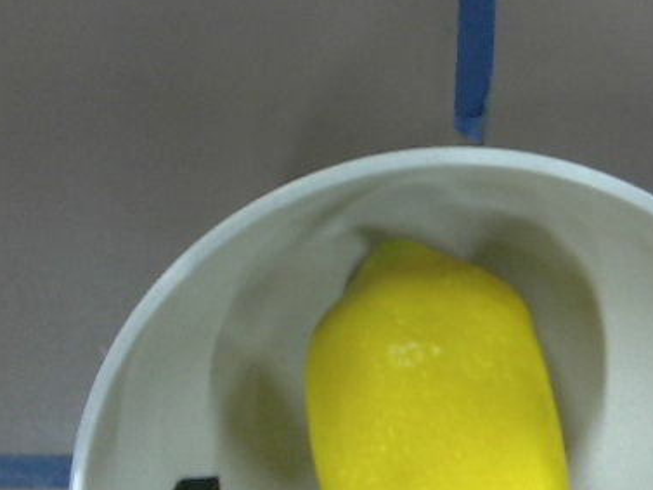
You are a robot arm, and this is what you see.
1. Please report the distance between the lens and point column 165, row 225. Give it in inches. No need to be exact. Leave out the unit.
9
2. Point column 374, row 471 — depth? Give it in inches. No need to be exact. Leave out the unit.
7
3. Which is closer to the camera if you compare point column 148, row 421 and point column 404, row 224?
point column 148, row 421
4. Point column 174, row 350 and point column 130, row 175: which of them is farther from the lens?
point column 130, row 175
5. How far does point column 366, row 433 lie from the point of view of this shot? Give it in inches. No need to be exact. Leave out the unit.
7
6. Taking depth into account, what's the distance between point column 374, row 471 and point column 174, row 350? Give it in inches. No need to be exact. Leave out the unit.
2
